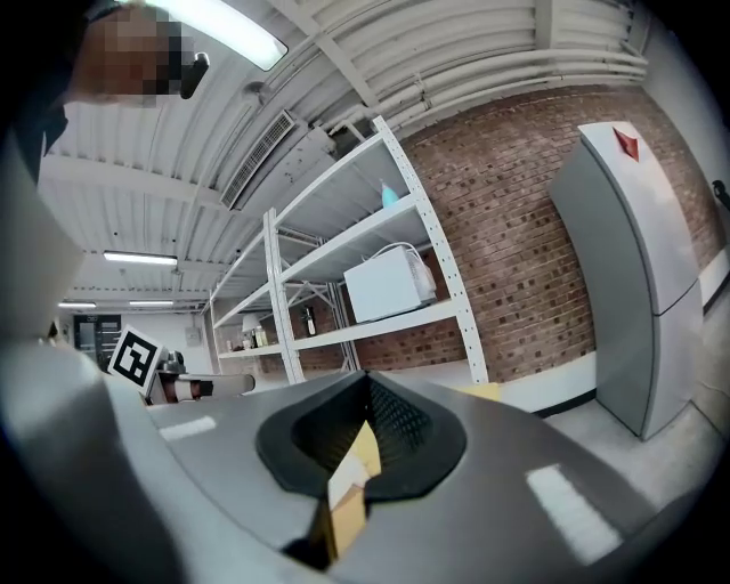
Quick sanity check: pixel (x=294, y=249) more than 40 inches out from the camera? Yes.
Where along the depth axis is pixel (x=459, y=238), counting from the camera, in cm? 109.4
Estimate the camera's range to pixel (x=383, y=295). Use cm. 67.2
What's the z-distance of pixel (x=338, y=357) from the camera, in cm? 157.0
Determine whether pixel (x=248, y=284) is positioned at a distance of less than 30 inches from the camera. No.
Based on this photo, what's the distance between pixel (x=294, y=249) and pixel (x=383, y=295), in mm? 1209
